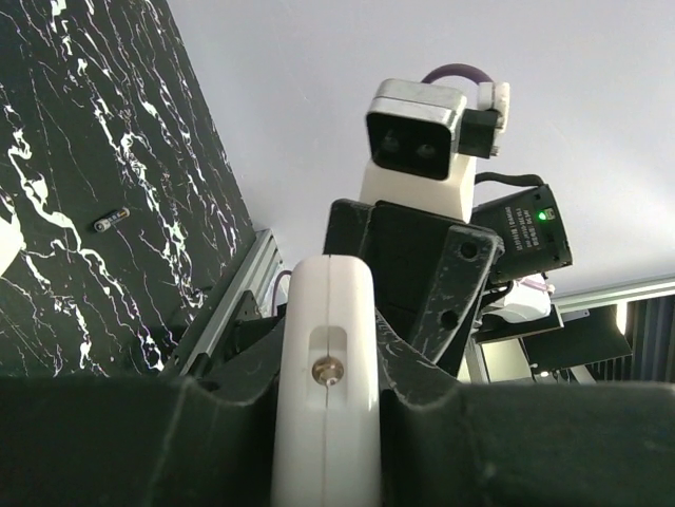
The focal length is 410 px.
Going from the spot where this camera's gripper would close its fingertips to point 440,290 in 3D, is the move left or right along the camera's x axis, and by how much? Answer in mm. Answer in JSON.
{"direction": "right", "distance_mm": 48}

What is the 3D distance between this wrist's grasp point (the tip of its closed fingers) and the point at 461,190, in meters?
0.099

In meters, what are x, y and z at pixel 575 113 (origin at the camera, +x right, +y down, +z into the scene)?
(0.405, -0.246, 0.698)

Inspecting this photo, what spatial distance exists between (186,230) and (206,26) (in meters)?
0.370

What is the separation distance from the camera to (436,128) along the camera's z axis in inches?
7.09

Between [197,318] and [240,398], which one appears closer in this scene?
[240,398]

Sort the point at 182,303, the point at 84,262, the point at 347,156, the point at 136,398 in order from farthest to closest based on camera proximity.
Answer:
the point at 347,156, the point at 182,303, the point at 84,262, the point at 136,398

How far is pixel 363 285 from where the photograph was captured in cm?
8.4

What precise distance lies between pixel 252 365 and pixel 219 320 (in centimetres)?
49.0

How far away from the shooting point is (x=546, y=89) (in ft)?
2.240

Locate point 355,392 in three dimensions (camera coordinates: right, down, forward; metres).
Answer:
(0.003, 0.023, 0.070)

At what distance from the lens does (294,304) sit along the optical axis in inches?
3.20

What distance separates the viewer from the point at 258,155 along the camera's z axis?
0.757 metres

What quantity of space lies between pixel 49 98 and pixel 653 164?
898mm

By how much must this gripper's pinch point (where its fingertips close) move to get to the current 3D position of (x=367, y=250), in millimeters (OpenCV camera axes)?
(16, -23, 57)

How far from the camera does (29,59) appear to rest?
330mm

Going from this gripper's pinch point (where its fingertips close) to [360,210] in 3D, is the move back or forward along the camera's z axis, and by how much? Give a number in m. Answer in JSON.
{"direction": "forward", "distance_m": 0.055}

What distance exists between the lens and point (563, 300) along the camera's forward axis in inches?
33.76

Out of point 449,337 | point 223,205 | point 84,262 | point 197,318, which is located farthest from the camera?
point 223,205

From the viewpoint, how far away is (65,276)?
0.321 meters

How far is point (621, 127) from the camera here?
2.308 ft

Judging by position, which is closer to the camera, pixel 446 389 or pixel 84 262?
pixel 446 389

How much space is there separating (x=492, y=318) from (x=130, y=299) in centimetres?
43.4

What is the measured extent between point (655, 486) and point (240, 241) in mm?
680

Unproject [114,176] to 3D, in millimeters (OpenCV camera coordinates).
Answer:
(-221, -79, 402)

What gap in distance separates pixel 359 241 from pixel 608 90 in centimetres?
69.9

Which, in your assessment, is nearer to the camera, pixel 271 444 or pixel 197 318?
pixel 271 444
